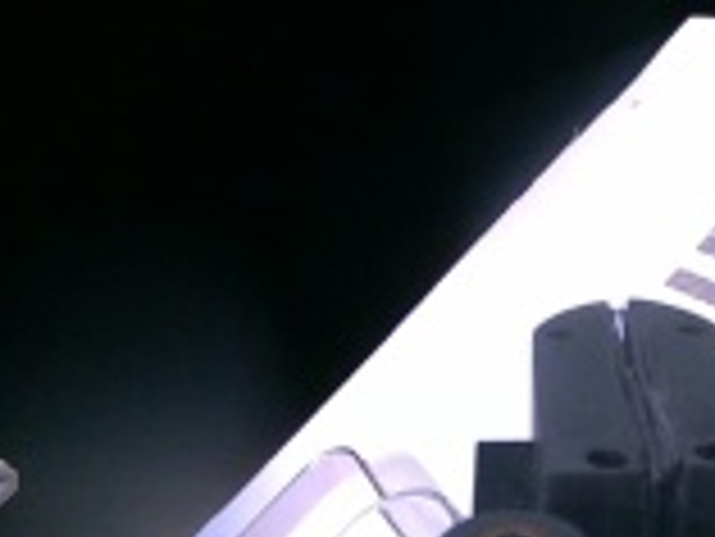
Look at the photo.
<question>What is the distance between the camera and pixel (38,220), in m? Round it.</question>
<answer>1.2</answer>
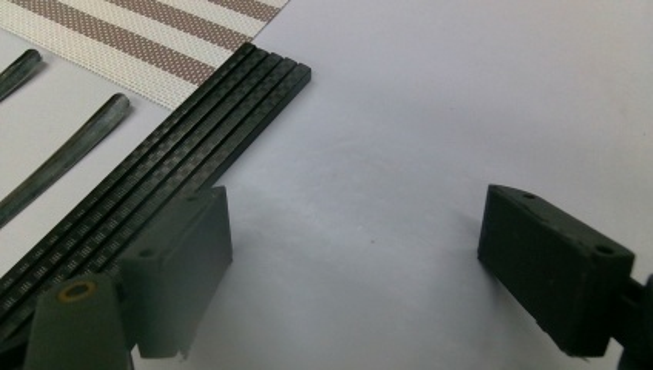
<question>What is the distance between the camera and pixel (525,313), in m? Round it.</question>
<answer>0.1</answer>
